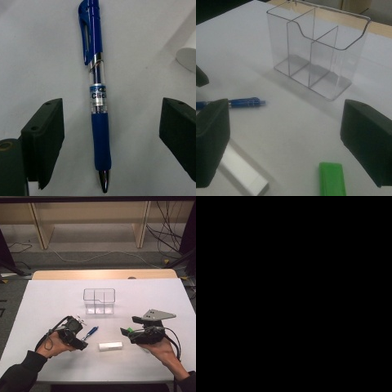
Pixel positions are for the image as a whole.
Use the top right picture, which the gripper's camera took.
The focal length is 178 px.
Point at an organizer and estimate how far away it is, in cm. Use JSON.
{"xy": [318, 49], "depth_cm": 21.8}
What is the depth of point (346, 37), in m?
0.24
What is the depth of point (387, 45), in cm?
33.8
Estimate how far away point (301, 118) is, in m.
0.24
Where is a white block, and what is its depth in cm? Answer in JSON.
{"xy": [245, 173], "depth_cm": 18.1}
